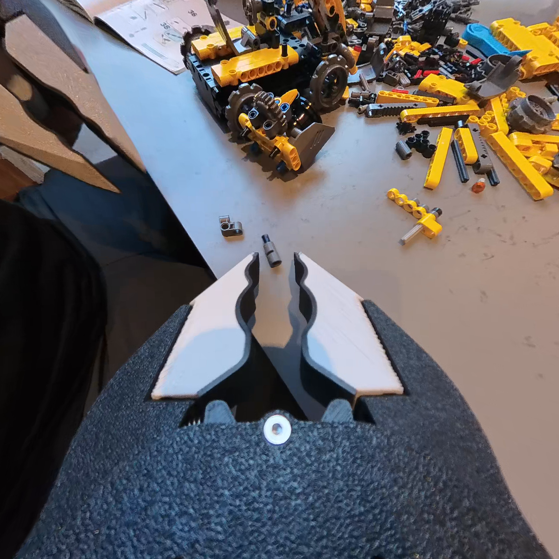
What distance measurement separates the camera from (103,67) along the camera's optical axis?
0.27m

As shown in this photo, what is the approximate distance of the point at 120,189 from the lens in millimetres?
321

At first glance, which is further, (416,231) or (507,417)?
(416,231)

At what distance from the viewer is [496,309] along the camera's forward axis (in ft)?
0.48

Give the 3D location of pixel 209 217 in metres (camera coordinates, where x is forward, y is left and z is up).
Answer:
(0.180, 0.054, 0.048)

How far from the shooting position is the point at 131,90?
9.90 inches

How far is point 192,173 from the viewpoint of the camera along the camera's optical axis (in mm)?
199

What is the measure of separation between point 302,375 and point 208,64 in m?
0.27

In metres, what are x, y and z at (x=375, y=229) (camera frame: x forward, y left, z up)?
(0.172, -0.070, 0.036)

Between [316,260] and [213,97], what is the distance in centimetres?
16.9

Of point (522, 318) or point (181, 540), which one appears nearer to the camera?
point (181, 540)

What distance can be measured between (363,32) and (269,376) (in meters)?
0.39

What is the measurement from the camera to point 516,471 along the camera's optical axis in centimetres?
11.2

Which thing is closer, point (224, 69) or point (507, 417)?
point (507, 417)

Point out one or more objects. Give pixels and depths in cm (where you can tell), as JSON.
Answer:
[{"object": "open instruction booklet", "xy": [145, 33], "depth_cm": 29.2}, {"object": "grey table", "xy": [379, 300]}, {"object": "grey axle", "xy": [412, 234], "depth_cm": 16.2}, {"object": "small gear assembly", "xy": [272, 127], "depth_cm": 16.0}, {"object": "small grey connector block", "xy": [230, 226], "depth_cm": 16.9}]

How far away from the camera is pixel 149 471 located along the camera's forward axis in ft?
0.15

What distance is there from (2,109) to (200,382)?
208 millimetres

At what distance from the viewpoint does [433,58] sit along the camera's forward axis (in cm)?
24.6
